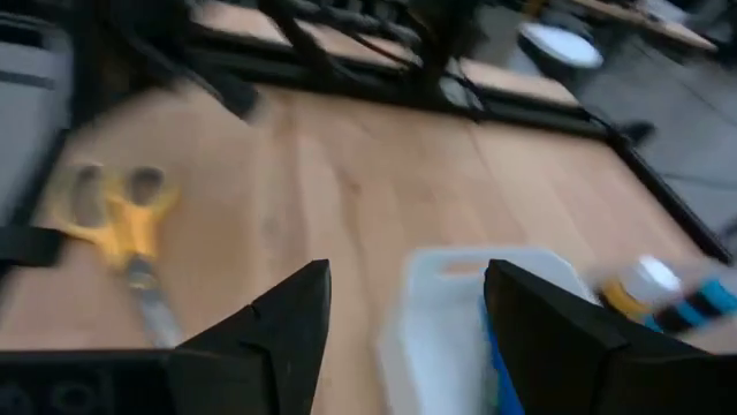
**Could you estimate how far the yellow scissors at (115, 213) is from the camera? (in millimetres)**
Maybe 255 mm.

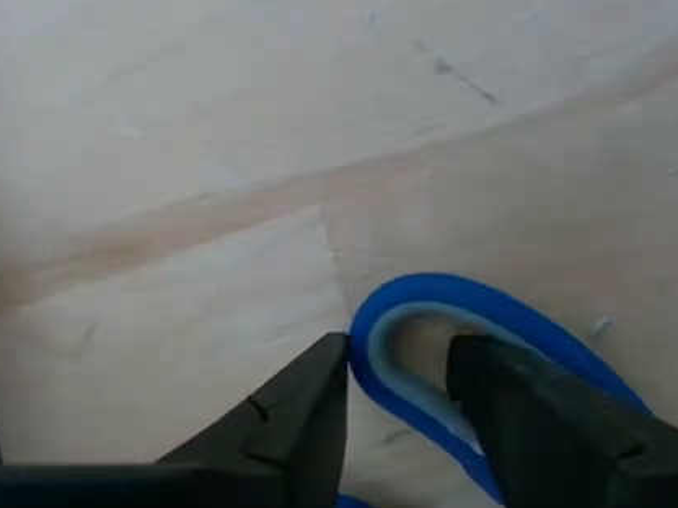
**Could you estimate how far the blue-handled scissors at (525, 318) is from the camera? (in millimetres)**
Maybe 86 mm.

